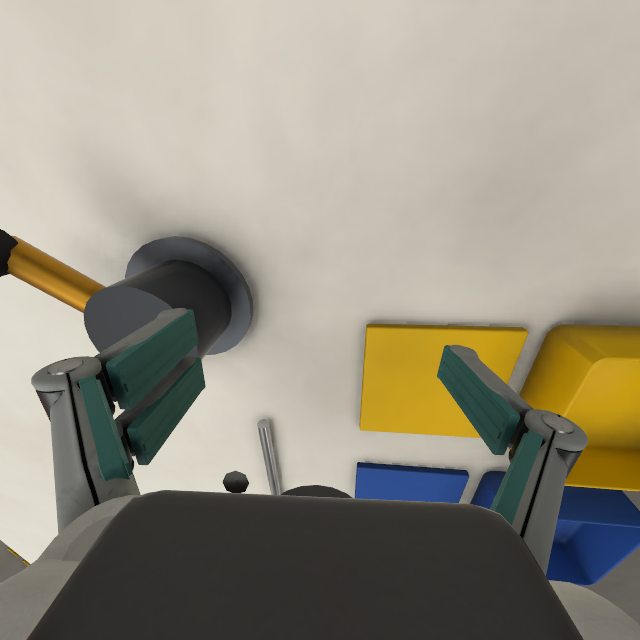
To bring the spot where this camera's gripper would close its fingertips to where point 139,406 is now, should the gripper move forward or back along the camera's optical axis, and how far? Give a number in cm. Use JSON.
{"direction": "back", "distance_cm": 3.3}

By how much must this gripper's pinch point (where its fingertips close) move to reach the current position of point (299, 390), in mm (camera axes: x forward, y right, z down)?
(123, -20, 51)

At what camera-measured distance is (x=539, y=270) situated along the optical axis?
181 millimetres

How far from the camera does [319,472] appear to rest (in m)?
0.32

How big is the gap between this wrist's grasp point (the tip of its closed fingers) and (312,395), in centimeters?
13.7

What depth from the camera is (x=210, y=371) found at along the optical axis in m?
0.25

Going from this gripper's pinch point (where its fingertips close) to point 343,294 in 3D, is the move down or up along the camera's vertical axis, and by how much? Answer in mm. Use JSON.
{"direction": "up", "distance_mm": 37}

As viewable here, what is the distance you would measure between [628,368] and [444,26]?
26.9 centimetres

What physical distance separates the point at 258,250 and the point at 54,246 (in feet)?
0.54

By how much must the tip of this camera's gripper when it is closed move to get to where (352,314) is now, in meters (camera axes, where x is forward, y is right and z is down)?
(0.079, 0.026, -0.022)

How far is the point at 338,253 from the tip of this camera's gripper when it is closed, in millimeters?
88

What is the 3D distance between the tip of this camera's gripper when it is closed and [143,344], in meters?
0.07

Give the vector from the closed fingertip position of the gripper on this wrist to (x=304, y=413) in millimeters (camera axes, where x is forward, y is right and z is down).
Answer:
(138, -16, 78)

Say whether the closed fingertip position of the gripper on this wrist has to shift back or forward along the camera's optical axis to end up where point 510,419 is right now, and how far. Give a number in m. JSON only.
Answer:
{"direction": "back", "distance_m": 0.047}

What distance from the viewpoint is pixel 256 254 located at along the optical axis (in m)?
0.19

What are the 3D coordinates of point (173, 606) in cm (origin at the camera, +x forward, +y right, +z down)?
(1.5, -0.8, 1.6)

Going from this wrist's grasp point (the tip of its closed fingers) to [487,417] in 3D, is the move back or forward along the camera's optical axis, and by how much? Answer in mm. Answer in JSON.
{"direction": "back", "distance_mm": 38}

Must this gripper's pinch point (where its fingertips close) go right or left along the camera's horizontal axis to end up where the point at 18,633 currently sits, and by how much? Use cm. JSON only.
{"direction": "left", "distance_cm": 3.1}

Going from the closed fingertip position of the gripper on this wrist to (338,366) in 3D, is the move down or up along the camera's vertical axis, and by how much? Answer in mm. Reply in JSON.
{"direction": "down", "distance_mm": 24}

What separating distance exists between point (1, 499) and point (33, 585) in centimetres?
69.2
